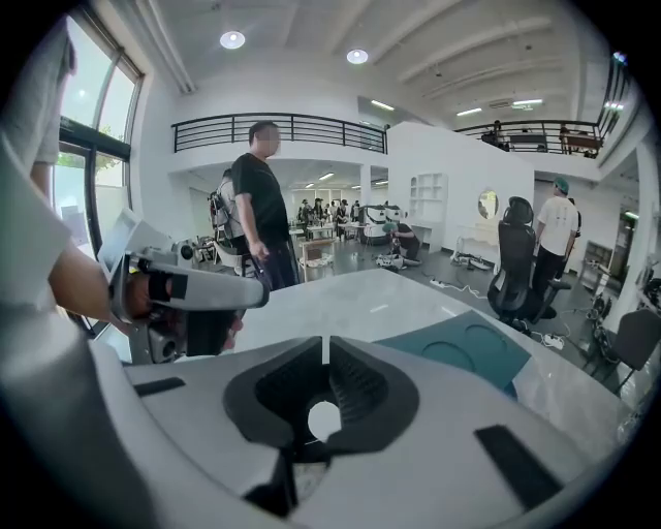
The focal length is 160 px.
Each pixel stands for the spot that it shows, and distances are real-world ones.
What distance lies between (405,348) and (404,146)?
514.5 cm

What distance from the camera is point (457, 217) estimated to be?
2843 millimetres

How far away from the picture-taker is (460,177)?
8.271 ft

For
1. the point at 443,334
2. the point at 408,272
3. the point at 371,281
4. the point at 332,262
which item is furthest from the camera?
the point at 408,272

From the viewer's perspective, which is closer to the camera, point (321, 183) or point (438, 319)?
point (438, 319)

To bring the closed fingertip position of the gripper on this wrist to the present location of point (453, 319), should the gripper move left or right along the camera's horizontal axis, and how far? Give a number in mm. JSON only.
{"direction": "right", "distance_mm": 240}

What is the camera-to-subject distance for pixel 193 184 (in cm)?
349.5

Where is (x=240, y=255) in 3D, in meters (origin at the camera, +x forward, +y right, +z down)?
(1.484, -0.915, -0.047)

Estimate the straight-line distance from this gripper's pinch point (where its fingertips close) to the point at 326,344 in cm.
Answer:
27.6

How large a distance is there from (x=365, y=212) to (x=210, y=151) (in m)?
4.089

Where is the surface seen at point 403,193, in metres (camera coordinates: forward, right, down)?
(3.999, 2.137, -1.903)

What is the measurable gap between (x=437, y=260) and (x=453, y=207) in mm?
1344

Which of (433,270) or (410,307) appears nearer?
(410,307)

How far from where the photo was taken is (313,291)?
0.576 meters

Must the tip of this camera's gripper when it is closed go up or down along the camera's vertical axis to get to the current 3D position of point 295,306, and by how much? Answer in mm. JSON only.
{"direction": "down", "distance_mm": 98}

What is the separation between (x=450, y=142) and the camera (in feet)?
7.923

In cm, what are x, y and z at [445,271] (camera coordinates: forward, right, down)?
(234.9, 205.4, 19.3)

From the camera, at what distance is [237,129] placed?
278.1 cm

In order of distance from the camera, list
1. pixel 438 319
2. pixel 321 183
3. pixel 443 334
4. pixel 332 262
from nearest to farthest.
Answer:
1. pixel 443 334
2. pixel 438 319
3. pixel 332 262
4. pixel 321 183

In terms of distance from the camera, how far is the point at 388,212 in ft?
12.944

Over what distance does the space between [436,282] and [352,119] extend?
4938 millimetres

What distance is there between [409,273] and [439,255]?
57.14 inches

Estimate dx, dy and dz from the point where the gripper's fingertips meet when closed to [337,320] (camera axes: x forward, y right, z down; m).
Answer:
(0.313, 0.031, 0.117)

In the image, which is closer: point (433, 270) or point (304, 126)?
point (433, 270)

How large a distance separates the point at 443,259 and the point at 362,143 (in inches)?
157.59

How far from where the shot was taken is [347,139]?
3860mm

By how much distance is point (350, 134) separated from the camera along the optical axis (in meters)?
3.835
